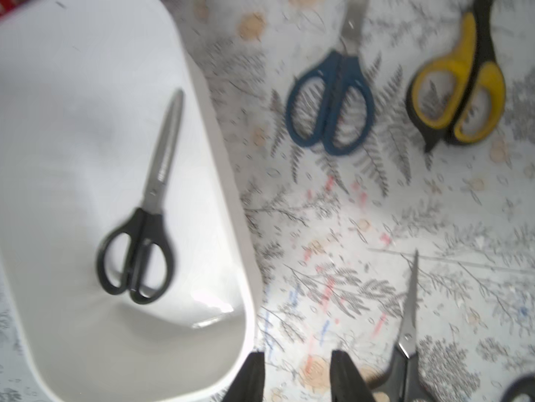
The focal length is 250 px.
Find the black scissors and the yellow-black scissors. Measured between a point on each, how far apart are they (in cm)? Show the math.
Black scissors: at (143, 226), depth: about 21.5 cm
Yellow-black scissors: at (469, 62), depth: about 17.4 cm
Difference across the image: about 27.5 cm
Depth difference = 21.5 - 17.4 = 4.1 cm
Total distance = sqrt(difference across the image^2 + depth difference^2) = sqrt(27.5^2 + 4.1^2) = 27.8 cm
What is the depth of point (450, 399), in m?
0.20
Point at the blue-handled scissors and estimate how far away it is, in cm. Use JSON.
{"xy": [338, 71], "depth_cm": 19.0}
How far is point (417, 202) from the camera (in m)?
0.20
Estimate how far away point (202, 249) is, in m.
0.22
